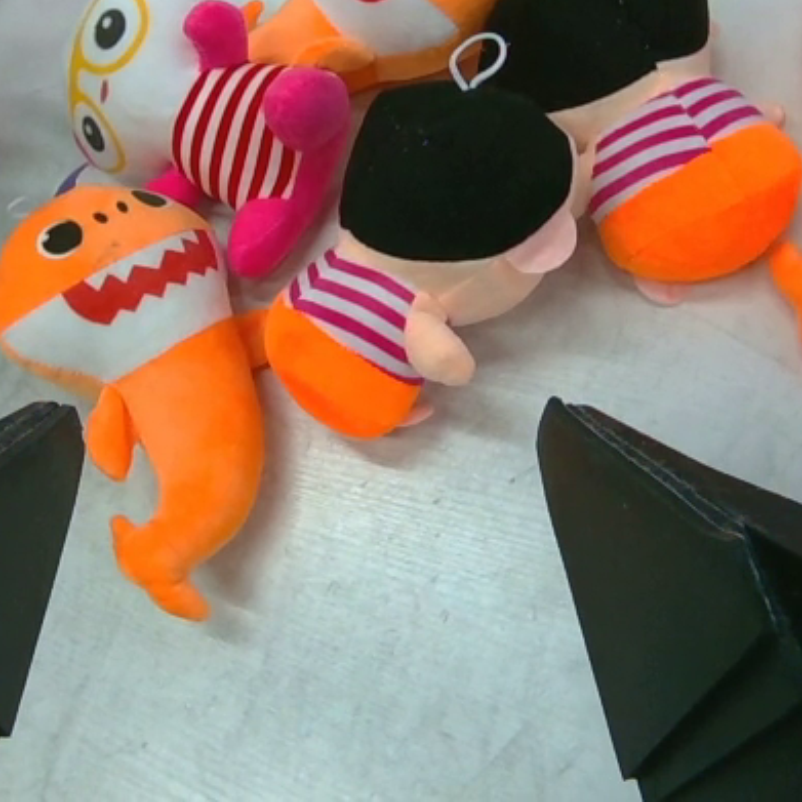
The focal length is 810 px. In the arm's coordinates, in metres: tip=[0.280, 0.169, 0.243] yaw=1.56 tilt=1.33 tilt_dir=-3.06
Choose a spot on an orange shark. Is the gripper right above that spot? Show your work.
Orange shark: at (111, 304)
Spot straight below the gripper: (480, 573)
Gap right in the picture ≈ -0.152 m
Gap up in the picture ≈ 0.117 m
Picture right, in the arm's axes = (cos(yaw), sin(yaw)) = (cos(1.56), sin(1.56)) = (0.011, 1.000)
Picture up, in the arm's axes = (-sin(yaw), cos(yaw)) = (-1.000, 0.011)
Move = gap right · picture right + gap up · picture up = -0.152 · (0.011, 1.000) + 0.117 · (-1.000, 0.011) = (-0.119, -0.151) m
Target = tip + move = (0.280, 0.169) + (-0.119, -0.151) = (0.161, 0.018) m
Length of the move = √((-0.119)² + (-0.151)²) = 0.192 m
Lined up (within 0.02 m)? 0.192 ≥ 0.02, so no
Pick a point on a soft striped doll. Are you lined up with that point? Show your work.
Soft striped doll: at (175, 113)
Spot straight below the gripper: (480, 573)
Gap right in the picture ≈ -0.133 m
Gap up in the picture ≈ 0.232 m
Picture right, in the arm's axes = (cos(yaw), sin(yaw)) = (cos(1.56), sin(1.56)) = (0.011, 1.000)
Picture up, in the arm's axes = (-sin(yaw), cos(yaw)) = (-1.000, 0.011)
Move = gap right · picture right + gap up · picture up = -0.133 · (0.011, 1.000) + 0.232 · (-1.000, 0.011) = (-0.233, -0.130) m
Target = tip + move = (0.280, 0.169) + (-0.233, -0.130) = (0.047, 0.039) m
Length of the move = √((-0.233)² + (-0.130)²) = 0.267 m
Lined up (within 0.02 m)? 0.267 ≥ 0.02, so no
